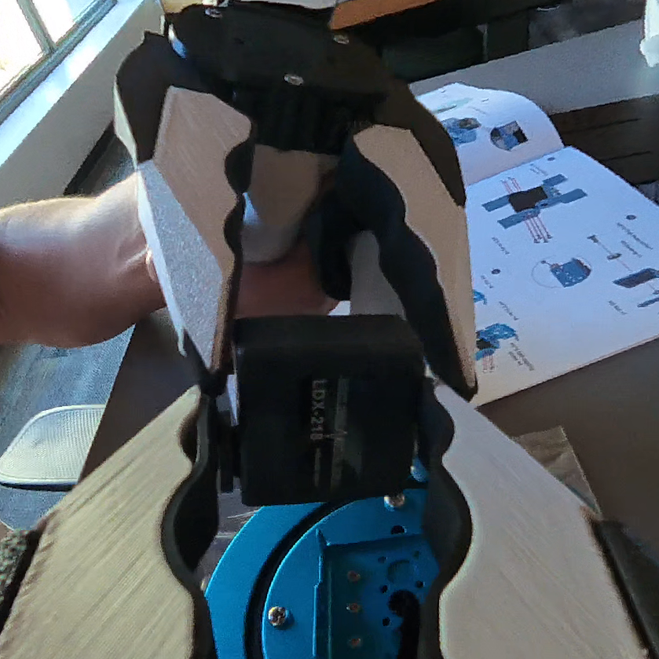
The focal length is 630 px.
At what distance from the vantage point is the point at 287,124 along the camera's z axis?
0.215 m

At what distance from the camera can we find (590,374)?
0.315 m

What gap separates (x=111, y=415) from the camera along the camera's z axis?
39.0cm

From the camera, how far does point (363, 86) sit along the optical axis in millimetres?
219

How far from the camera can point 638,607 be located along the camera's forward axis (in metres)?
0.073

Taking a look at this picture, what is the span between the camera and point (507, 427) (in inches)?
11.82

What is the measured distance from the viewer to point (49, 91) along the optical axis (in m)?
3.283

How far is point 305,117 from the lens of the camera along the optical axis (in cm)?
21.5

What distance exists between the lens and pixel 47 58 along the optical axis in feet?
11.632

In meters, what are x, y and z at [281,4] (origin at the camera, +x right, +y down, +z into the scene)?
(-0.016, -0.105, 0.242)
